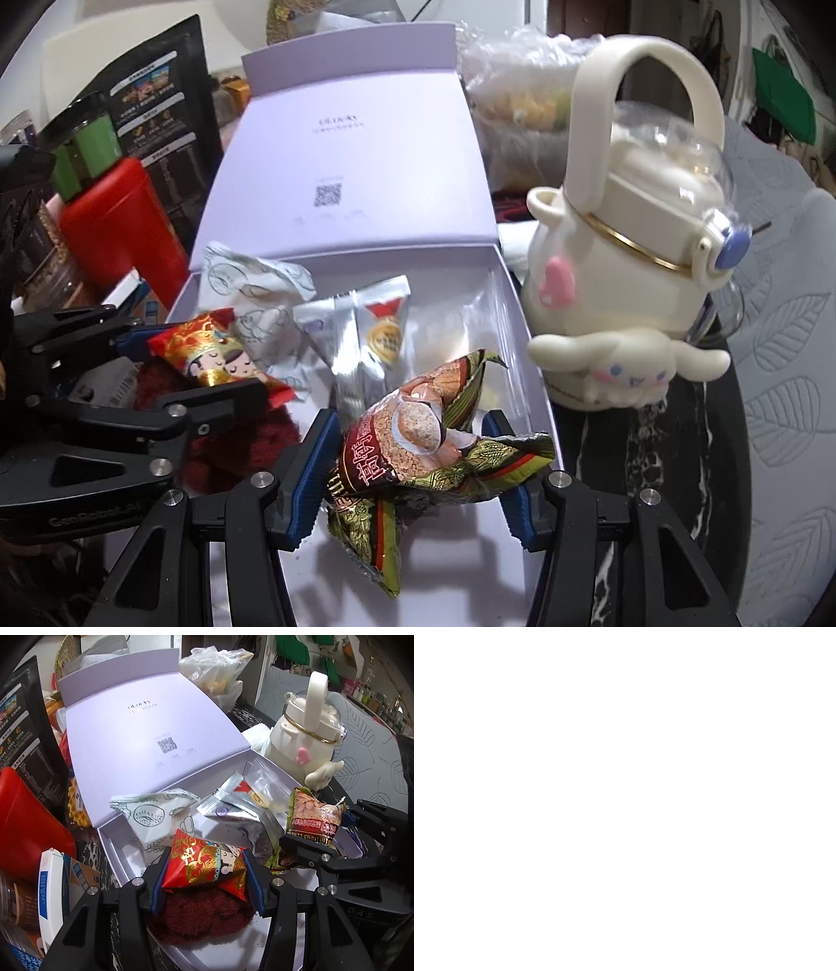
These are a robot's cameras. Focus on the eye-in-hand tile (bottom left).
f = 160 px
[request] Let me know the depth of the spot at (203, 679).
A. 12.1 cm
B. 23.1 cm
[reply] B. 23.1 cm
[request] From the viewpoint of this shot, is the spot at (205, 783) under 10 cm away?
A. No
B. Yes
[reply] A. No
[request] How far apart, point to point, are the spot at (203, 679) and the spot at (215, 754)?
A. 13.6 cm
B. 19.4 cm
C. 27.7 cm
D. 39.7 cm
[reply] B. 19.4 cm
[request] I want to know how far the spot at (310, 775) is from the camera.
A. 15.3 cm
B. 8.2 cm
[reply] A. 15.3 cm
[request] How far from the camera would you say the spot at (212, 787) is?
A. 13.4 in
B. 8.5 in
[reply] B. 8.5 in
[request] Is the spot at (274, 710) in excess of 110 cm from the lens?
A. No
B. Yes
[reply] A. No
